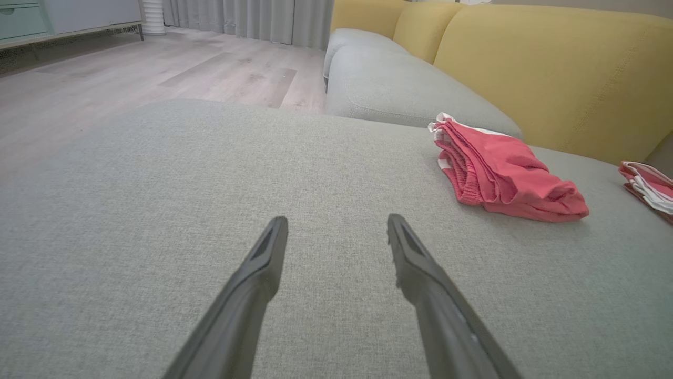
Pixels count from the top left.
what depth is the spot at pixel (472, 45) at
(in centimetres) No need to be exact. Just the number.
117

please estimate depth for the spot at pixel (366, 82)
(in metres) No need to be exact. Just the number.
0.80

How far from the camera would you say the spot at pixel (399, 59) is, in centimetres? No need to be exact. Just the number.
119

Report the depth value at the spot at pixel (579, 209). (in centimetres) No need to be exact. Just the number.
27

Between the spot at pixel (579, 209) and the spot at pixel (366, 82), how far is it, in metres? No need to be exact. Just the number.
0.67

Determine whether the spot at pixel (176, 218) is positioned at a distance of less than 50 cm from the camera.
yes

